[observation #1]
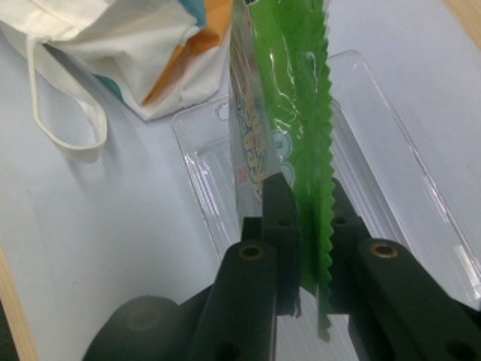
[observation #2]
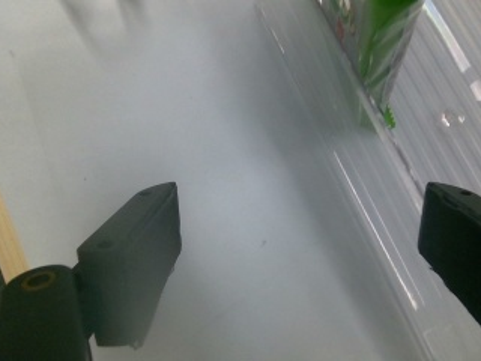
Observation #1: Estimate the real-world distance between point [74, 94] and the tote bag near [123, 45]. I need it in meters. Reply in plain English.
Around 0.093 metres.
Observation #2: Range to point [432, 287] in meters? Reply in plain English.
Estimated at 0.166 metres.
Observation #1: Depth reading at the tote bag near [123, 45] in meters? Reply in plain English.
The camera is 0.268 metres from the tote bag near [123, 45].
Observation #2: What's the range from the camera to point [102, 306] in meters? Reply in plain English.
The camera is 0.067 metres from point [102, 306].
